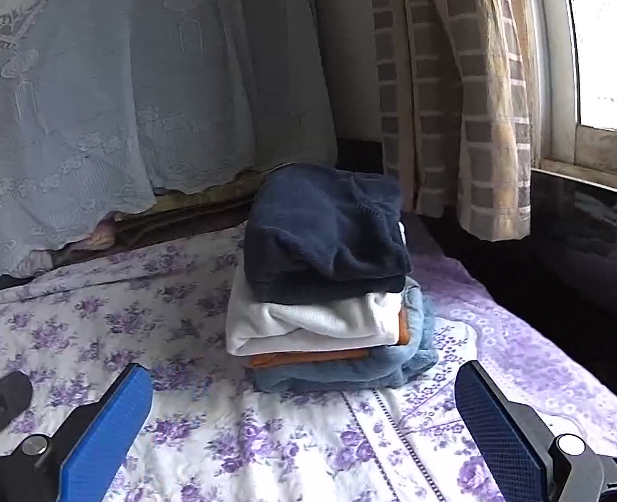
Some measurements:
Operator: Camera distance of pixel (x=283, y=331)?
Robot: 34.1 cm
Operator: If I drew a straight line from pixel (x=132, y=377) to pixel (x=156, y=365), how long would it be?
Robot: 38.5 cm
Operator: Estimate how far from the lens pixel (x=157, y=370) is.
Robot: 43.5 cm
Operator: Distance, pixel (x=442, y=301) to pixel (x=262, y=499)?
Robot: 35.0 cm
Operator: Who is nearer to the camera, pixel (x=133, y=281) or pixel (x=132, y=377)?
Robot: pixel (x=132, y=377)
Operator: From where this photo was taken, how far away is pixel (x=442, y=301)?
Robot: 49.8 cm
